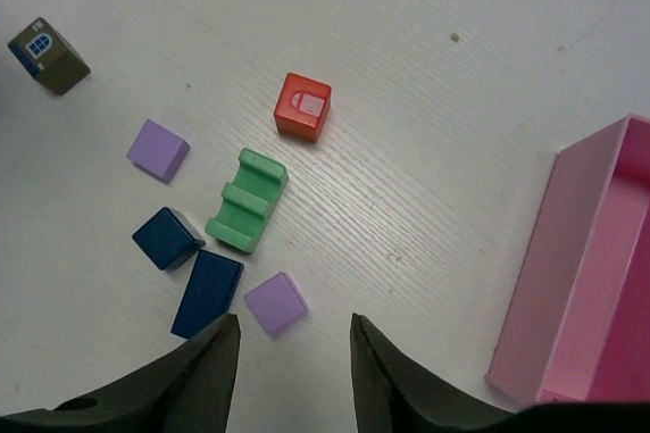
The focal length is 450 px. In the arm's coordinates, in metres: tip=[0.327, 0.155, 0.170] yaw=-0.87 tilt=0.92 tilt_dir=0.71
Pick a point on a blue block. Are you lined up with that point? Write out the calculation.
Blue block: pixel (215, 274)
Spot straight below the gripper: (305, 308)
Offset right in the image: about -0.060 m
Offset up in the image: about 0.020 m
Image right, in the arm's axes = (cos(yaw), sin(yaw)) = (cos(-0.87), sin(-0.87)) = (0.645, -0.764)
Image up, in the arm's axes = (-sin(yaw), cos(yaw)) = (0.764, 0.645)
Move = offset right * image right + offset up * image up = -0.060 * (0.645, -0.764) + 0.020 * (0.764, 0.645) = (-0.023, 0.059) m
New position = tip + move = (0.327, 0.155) + (-0.023, 0.059) = (0.304, 0.214) m
Distance to move = sqrt((-0.023)^2 + 0.059^2) = 0.063 m
Lined up (within 0.02 m)? 0.063 >= 0.02, so no
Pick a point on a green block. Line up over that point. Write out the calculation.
Green block: pixel (250, 196)
Spot straight below the gripper: (305, 308)
Offset right in the image: about -0.034 m
Offset up in the image: about 0.069 m
Image right, in the arm's axes = (cos(yaw), sin(yaw)) = (cos(-0.87), sin(-0.87)) = (0.645, -0.764)
Image up, in the arm's axes = (-sin(yaw), cos(yaw)) = (0.764, 0.645)
Move = offset right * image right + offset up * image up = -0.034 * (0.645, -0.764) + 0.069 * (0.764, 0.645) = (0.031, 0.070) m
New position = tip + move = (0.327, 0.155) + (0.031, 0.070) = (0.358, 0.225) m
Distance to move = sqrt(0.031^2 + 0.070^2) = 0.077 m
Lined up to begin with (within 0.02 m)? 0.077 >= 0.02, so no
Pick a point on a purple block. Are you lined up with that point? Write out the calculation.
Purple block: pixel (159, 150)
Spot straight below the gripper: (305, 308)
Offset right in the image: about -0.098 m
Offset up in the image: about 0.102 m
Image right, in the arm's axes = (cos(yaw), sin(yaw)) = (cos(-0.87), sin(-0.87)) = (0.645, -0.764)
Image up, in the arm's axes = (-sin(yaw), cos(yaw)) = (0.764, 0.645)
Move = offset right * image right + offset up * image up = -0.098 * (0.645, -0.764) + 0.102 * (0.764, 0.645) = (0.015, 0.141) m
New position = tip + move = (0.327, 0.155) + (0.015, 0.141) = (0.342, 0.296) m
Distance to move = sqrt(0.015^2 + 0.141^2) = 0.142 m
Lined up (within 0.02 m)? 0.142 >= 0.02, so no
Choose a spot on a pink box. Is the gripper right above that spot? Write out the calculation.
Pink box: pixel (589, 332)
Spot straight below the gripper: (305, 308)
Offset right in the image: about 0.195 m
Offset up in the image: about -0.018 m
Image right, in the arm's axes = (cos(yaw), sin(yaw)) = (cos(-0.87), sin(-0.87)) = (0.645, -0.764)
Image up, in the arm's axes = (-sin(yaw), cos(yaw)) = (0.764, 0.645)
Move = offset right * image right + offset up * image up = 0.195 * (0.645, -0.764) + (-0.018) * (0.764, 0.645) = (0.112, -0.161) m
New position = tip + move = (0.327, 0.155) + (0.112, -0.161) = (0.439, -0.006) m
Distance to move = sqrt(0.112^2 + (-0.161)^2) = 0.196 m
Lined up (within 0.02 m)? 0.196 >= 0.02, so no
